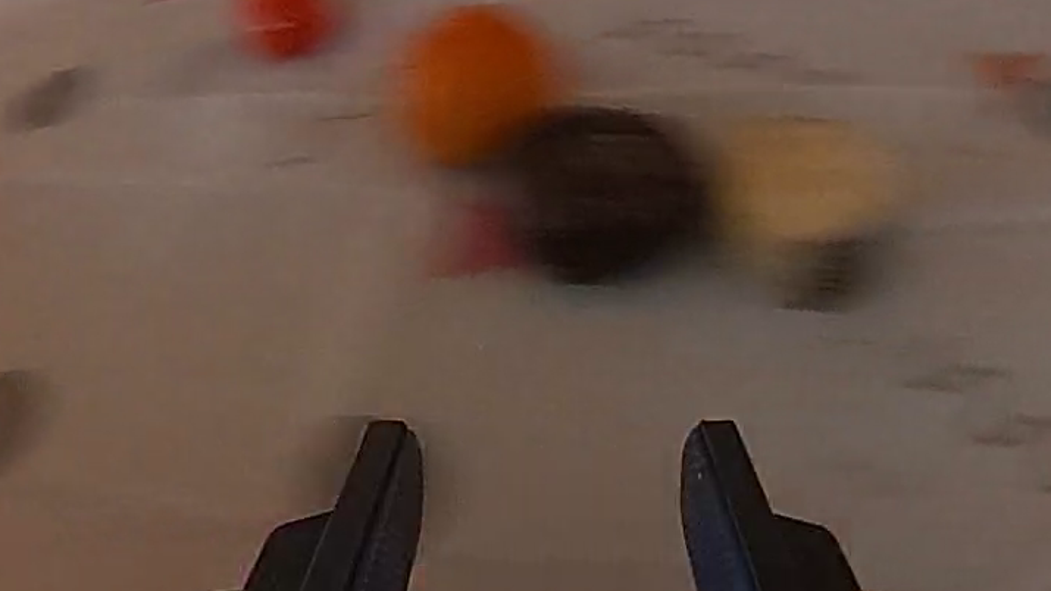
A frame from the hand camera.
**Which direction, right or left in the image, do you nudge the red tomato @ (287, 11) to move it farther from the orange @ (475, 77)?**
left

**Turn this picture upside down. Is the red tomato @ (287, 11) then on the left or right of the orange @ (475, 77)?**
right

